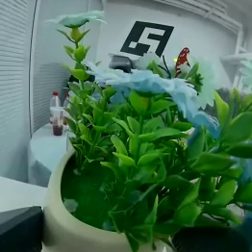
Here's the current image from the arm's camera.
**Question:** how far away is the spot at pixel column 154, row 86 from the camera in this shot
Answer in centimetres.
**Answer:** Roughly 7.1 cm from the viewpoint.

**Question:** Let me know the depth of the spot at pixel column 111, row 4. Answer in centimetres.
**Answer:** Estimated at 248.9 cm.

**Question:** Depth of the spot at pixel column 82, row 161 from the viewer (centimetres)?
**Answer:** Somewhere near 10.2 cm.

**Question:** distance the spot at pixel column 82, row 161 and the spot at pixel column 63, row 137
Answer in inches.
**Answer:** About 29.0 in, straight-line.

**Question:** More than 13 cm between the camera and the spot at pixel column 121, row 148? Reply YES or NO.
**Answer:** NO

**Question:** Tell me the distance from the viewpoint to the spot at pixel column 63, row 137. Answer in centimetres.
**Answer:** Its depth is about 76.5 cm.

